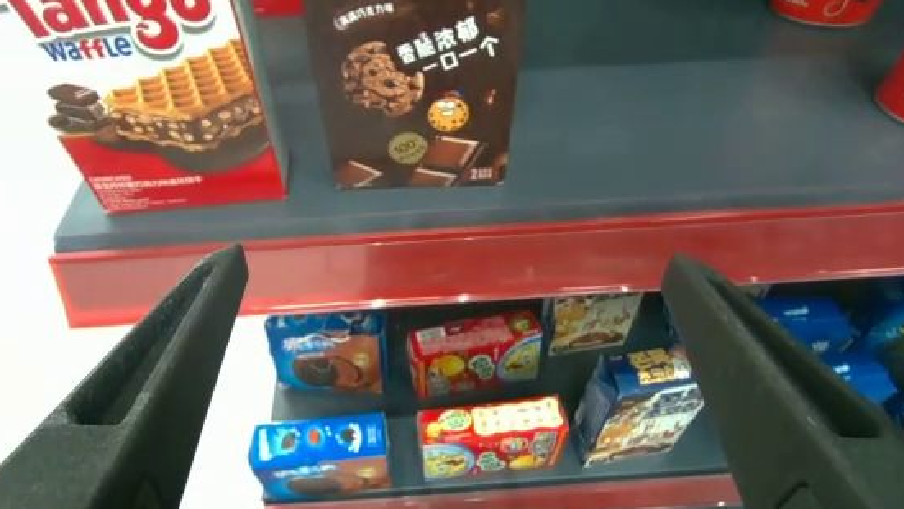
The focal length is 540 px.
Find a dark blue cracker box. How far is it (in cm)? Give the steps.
Position in the image: (315, 457)
Edges: (251, 464), (385, 452)
Size in the image = sqrt((385 - 251)^2 + (464 - 452)^2) = 135 px
Real size ≈ 12.0 cm
Distance from the camera = focal length * real size / size in the image = 540 * 12.0 / 135 = 48.0 cm
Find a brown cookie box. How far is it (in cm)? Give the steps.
Position in the image: (417, 55)
Edges: (319, 92), (514, 92)
Size in the image = 514 - 319 = 195 px
Real size ≈ 7.9 cm
Distance from the camera = focal length * real size / size in the image = 540 * 7.9 / 195 = 21.9 cm
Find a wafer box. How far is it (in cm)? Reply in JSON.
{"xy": [158, 104], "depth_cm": 21.7}
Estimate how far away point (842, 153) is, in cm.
26.2
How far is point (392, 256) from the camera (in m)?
0.250
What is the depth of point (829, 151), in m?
0.263
